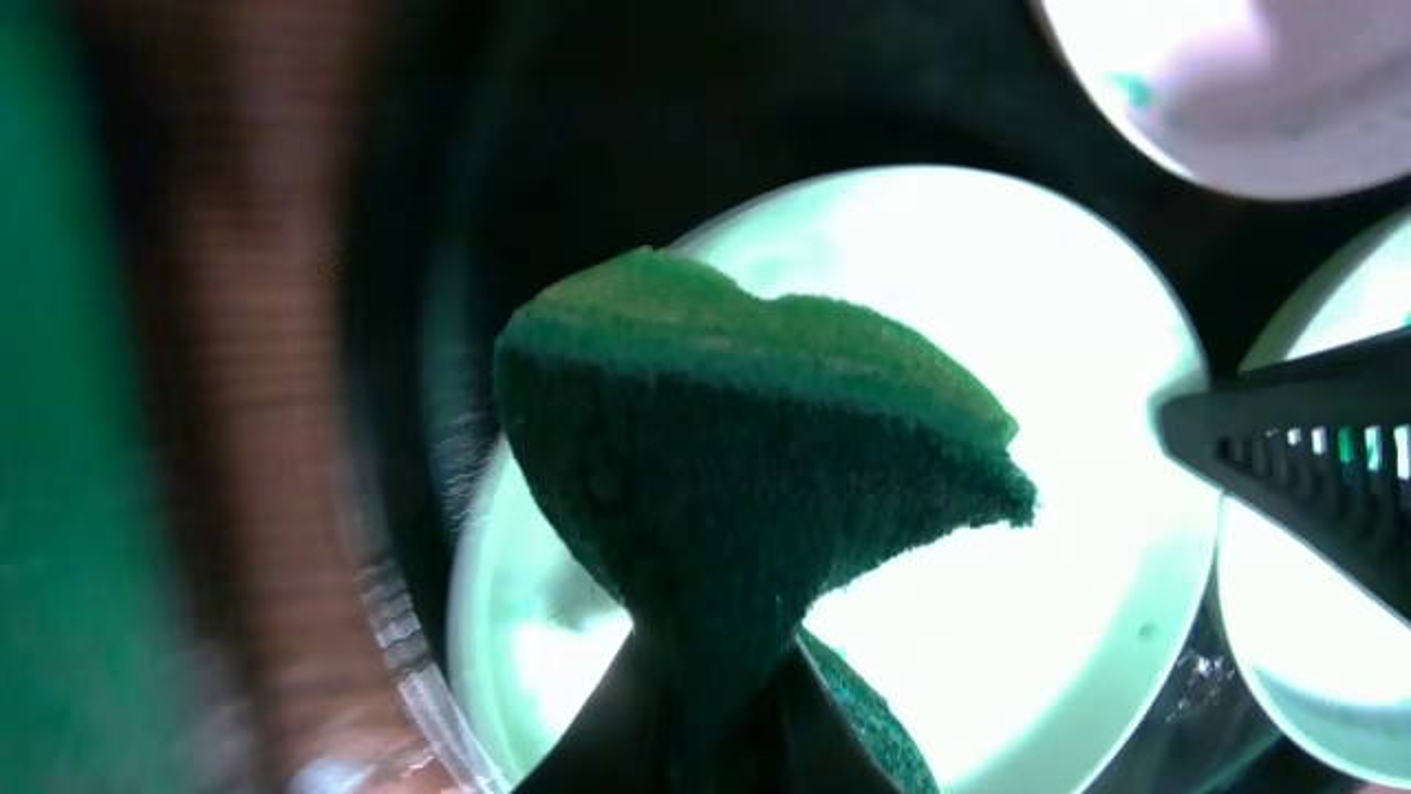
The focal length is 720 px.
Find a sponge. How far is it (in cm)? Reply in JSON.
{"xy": [757, 442], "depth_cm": 7.2}
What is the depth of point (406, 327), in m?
0.139
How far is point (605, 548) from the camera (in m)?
0.078
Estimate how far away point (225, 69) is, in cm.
12.1
